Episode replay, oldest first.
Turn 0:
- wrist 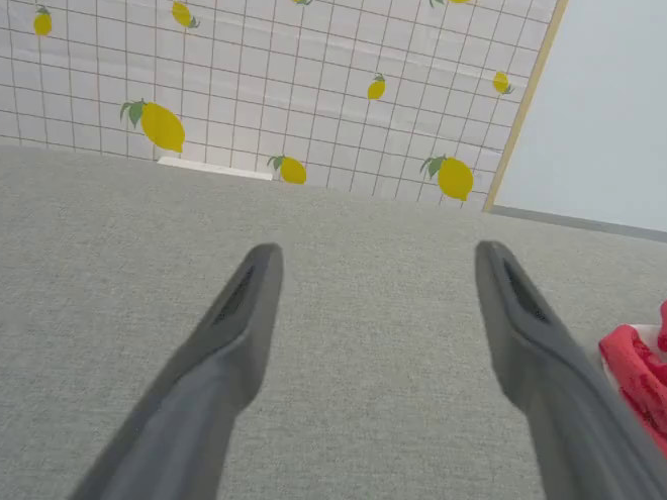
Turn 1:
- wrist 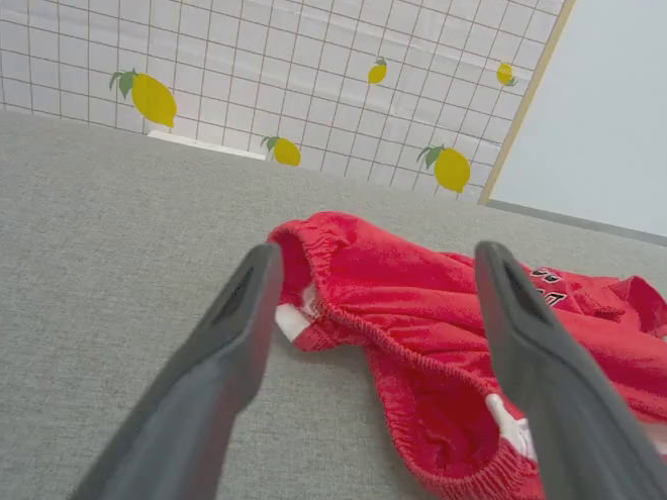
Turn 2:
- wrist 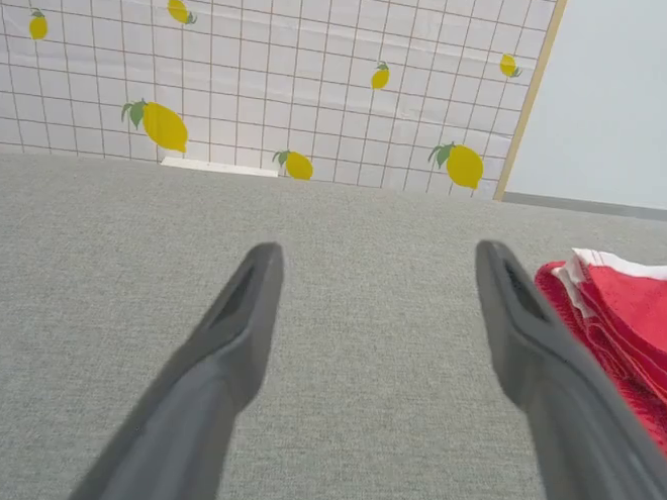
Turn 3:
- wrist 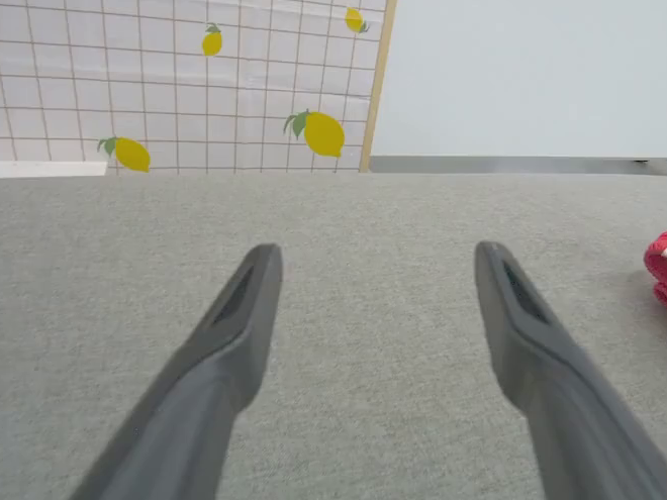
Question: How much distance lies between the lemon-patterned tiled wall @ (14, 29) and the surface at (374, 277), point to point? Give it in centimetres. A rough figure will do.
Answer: 71

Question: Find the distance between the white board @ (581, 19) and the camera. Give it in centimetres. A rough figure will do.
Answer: 109

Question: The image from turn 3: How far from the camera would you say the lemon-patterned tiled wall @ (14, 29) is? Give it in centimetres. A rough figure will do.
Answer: 70

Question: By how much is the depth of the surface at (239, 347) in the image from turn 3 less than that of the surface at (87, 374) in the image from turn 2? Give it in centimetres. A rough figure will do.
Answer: 17

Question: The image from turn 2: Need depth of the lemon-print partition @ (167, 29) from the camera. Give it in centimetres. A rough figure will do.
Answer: 84

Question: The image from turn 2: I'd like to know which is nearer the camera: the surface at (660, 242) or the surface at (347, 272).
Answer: surface at (347, 272)

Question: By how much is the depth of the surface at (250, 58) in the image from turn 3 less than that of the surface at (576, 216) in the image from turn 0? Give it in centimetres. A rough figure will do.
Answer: 42

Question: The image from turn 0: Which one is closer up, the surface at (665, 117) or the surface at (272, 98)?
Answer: surface at (272, 98)

